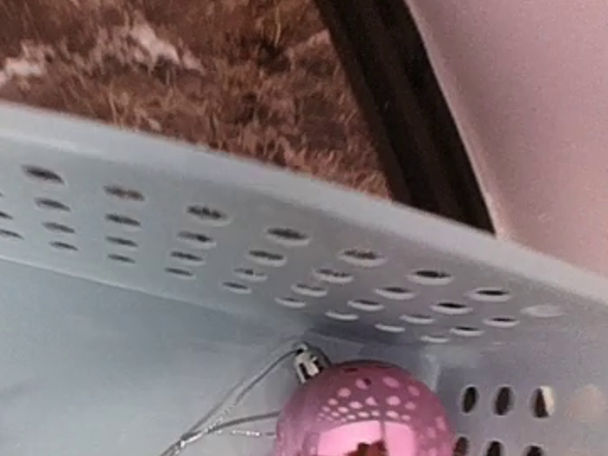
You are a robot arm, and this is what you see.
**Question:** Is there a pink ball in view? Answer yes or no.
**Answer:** yes

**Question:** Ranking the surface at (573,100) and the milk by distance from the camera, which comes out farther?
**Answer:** I'd need a view that shows the milk, and this one doesn't.

